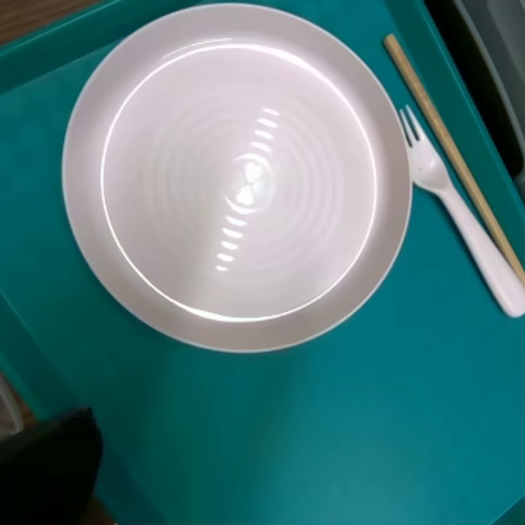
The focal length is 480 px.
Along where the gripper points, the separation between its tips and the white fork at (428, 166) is 22.4 cm.
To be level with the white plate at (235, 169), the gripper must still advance 19.3 cm.
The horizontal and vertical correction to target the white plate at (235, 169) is 5.1 cm to the left and 0.2 cm up.
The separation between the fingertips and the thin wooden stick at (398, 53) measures 25.9 cm.
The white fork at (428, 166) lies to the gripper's right.
